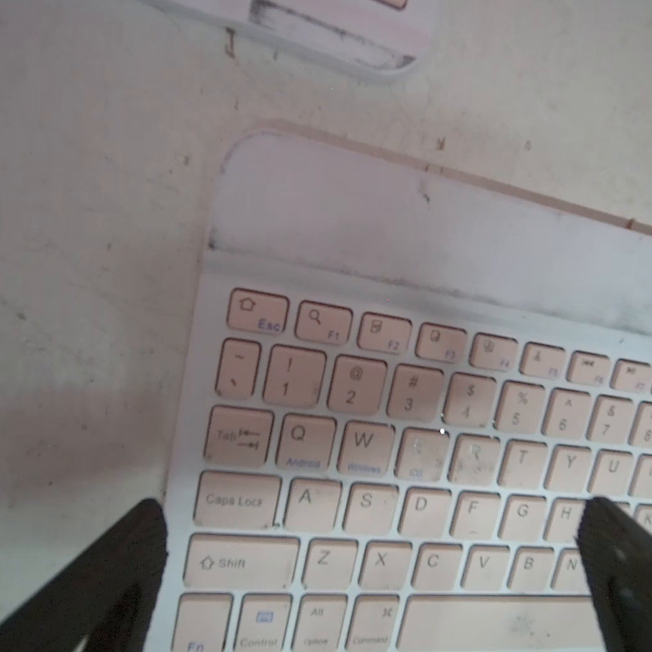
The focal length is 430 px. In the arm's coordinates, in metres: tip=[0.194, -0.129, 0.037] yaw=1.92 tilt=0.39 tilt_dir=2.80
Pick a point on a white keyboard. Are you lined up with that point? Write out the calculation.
White keyboard: pixel (464, 359)
Spot straight below the gripper: (347, 461)
Gap right in the image ≈ 0.035 m
Gap up in the image ≈ 0.024 m
Image right, in the arm's axes = (cos(yaw), sin(yaw)) = (cos(1.92), sin(1.92)) = (-0.342, 0.940)
Image up, in the arm's axes = (-sin(yaw), cos(yaw)) = (-0.940, -0.342)
Move = gap right * image right + gap up * image up = 0.035 * (-0.342, 0.940) + 0.024 * (-0.940, -0.342) = (-0.035, 0.025) m
New position = tip + move = (0.194, -0.129) + (-0.035, 0.025) = (0.159, -0.104) m
Distance to move = sqrt((-0.035)^2 + 0.025^2) = 0.043 m
Lined up (within 0.02 m)? 0.043 >= 0.02, so no
